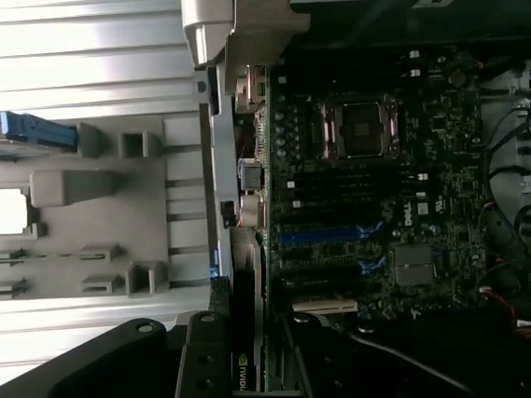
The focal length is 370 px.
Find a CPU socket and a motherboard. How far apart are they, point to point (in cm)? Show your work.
CPU socket: pixel (359, 127), depth: about 41.3 cm
Motherboard: pixel (370, 146), depth: about 41.3 cm
Difference across the image: about 2.5 cm
Depth difference = 41.3 - 41.3 = 0.0 cm
Distance = sqrt(difference across the image^2 + depth difference^2) = sqrt(2.5^2 + 0.0^2) = 2.5 cm
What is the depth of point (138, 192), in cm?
42.7
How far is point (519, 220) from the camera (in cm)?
40.2
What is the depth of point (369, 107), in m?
0.41
